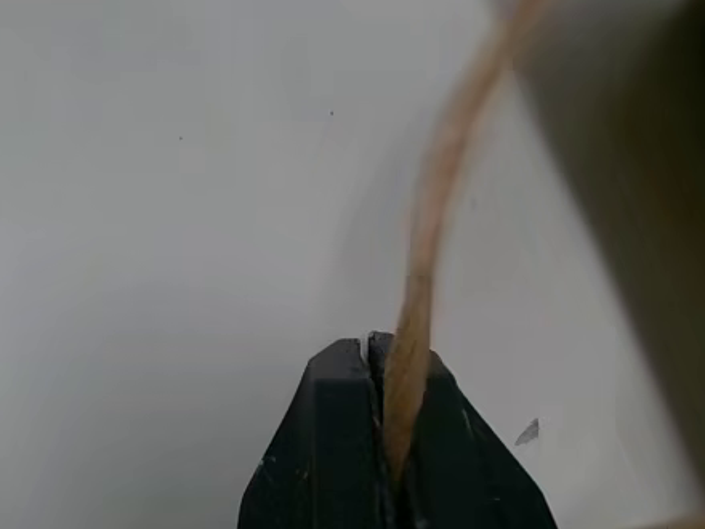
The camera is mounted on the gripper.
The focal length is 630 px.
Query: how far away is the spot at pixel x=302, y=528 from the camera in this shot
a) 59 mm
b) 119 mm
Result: a
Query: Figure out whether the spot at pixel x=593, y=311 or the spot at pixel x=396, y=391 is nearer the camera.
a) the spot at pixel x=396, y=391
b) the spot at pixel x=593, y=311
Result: a
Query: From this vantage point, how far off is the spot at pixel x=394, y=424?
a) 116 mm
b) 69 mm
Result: b
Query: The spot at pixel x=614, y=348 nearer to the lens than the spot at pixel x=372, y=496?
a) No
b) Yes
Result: a
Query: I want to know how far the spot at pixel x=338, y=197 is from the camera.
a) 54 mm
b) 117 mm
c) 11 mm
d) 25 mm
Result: b
